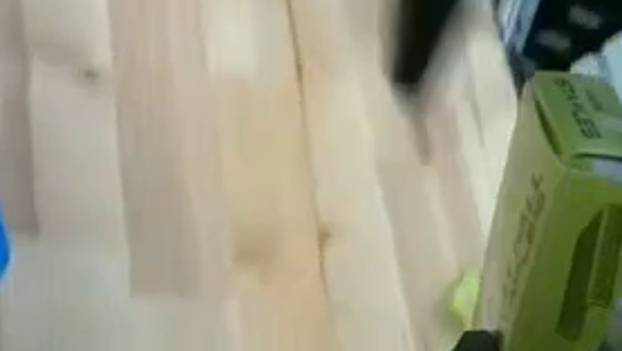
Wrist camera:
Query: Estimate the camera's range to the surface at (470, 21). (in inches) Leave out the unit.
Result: 19.9
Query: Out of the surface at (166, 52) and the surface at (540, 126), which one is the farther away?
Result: surface at (166, 52)
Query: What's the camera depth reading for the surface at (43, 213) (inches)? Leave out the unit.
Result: 11.4
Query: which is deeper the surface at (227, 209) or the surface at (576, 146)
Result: surface at (227, 209)
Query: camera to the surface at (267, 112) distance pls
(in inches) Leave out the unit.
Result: 14.5
